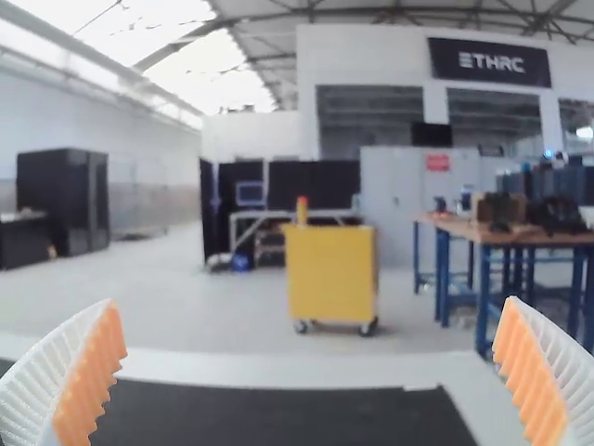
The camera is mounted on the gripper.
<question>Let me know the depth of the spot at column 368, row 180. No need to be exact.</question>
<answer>6.2 m.</answer>
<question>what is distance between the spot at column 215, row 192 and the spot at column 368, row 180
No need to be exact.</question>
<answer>2.0 m.</answer>
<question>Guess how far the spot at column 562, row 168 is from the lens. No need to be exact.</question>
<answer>2.7 m.</answer>
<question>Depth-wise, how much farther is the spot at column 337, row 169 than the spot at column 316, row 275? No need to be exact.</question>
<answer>2.5 m.</answer>
